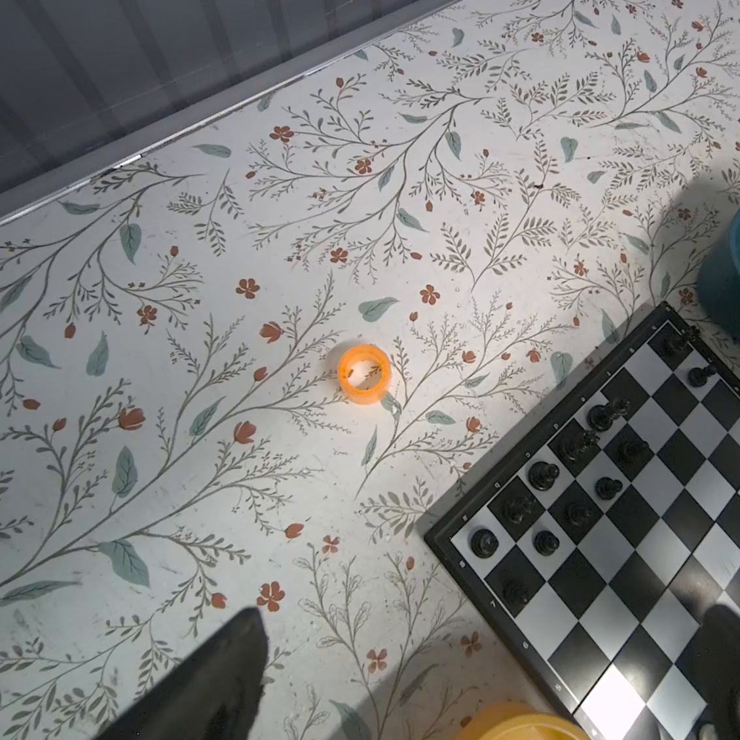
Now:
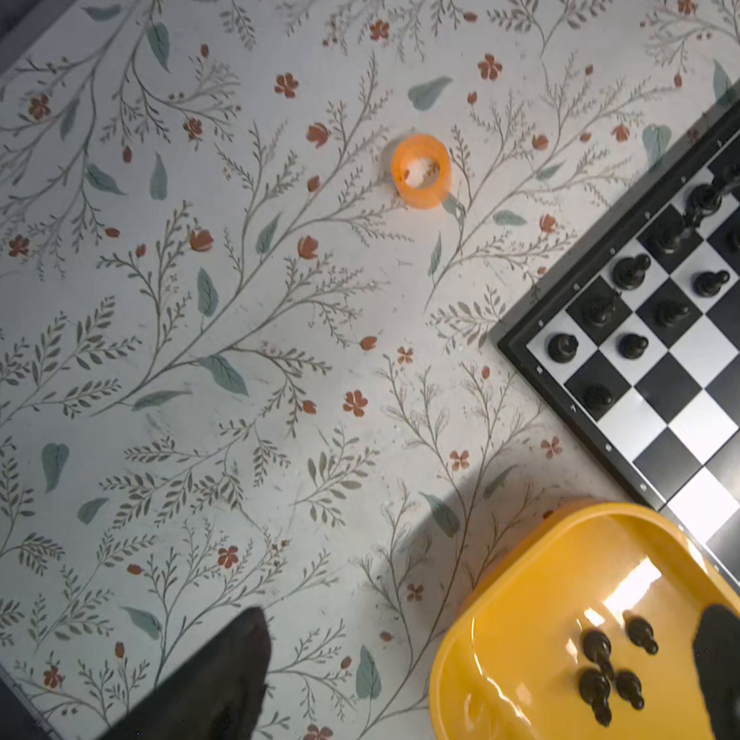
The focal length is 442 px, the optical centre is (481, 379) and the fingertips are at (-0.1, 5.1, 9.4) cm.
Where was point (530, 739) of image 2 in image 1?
out of view
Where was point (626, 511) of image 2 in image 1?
[546, 723]
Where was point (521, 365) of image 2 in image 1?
[445, 559]
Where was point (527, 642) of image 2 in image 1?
out of view
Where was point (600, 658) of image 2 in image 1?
out of view
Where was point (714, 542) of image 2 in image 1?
out of view
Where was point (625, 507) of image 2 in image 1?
[544, 719]
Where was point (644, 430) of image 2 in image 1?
[557, 626]
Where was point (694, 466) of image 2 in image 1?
[603, 663]
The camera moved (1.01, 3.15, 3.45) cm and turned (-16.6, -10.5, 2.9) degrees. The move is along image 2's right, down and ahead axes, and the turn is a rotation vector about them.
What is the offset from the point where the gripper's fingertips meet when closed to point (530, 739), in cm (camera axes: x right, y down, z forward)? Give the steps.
Same point in image 1: out of view, so can't triangulate
Depth by eye ≈ 28.3 cm
Right of the camera ≈ 3.1 cm
Down from the camera ≈ 21.6 cm
Offset = (right, down, depth) - fingertips = (3.1, 21.6, 28.3) - (-0.1, 5.1, 9.4) = (3.2, 16.5, 18.9) cm
Between the fingers? no
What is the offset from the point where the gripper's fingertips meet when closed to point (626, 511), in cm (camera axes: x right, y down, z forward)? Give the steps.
Same point in image 1: (546, 723)
Lens distortion: small, but non-square pixels can throw off triangulation
Depth by eye ≈ 22.8 cm
Right of the camera ≈ 7.5 cm
Down from the camera ≈ 6.3 cm
Offset = (right, down, depth) - fingertips = (7.5, 6.3, 22.8) - (-0.1, 5.1, 9.4) = (7.6, 1.2, 13.4) cm
Between the fingers? no
